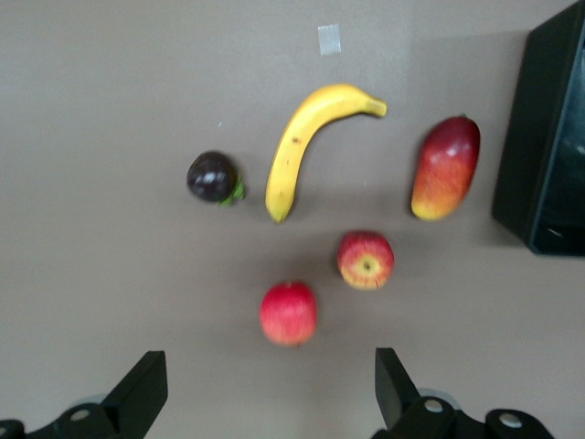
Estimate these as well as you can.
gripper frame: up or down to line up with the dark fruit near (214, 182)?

up

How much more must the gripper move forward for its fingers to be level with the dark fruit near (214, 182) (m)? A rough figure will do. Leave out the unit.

0.25

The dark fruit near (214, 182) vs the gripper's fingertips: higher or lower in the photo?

higher

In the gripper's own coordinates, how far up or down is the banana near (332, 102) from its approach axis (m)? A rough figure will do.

0.17 up

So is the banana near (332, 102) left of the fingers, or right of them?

right

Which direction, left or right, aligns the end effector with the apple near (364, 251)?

right

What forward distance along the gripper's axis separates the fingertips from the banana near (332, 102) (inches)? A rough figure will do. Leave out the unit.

10

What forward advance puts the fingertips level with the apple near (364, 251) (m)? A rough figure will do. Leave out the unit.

0.25

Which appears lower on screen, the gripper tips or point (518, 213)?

the gripper tips

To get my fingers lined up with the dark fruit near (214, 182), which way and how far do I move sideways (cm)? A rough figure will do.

8 to the left

